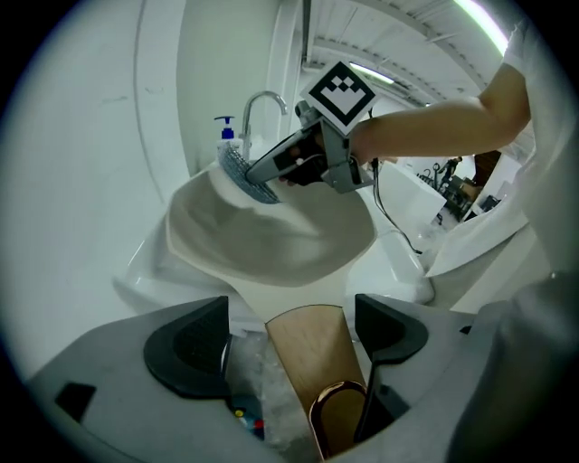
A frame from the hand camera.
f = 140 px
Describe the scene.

A gripper holds the tan handle of a large pale pan or similar vessel over a white sink. A person's arm reaches in from the right with another gripper device, pressing a bluish-grey scrubber against the vessel. Behind them are a curved metal faucet, a pump bottle and a bright white room.

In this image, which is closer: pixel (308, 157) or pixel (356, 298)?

pixel (356, 298)

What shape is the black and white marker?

square, tilted like a diamond

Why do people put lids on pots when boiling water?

A lid traps heat, so the water boils faster.

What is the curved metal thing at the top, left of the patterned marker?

a faucet

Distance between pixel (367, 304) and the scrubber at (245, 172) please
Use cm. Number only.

20.6

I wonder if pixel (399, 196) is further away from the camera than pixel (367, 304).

Yes

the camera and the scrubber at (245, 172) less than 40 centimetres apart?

Yes

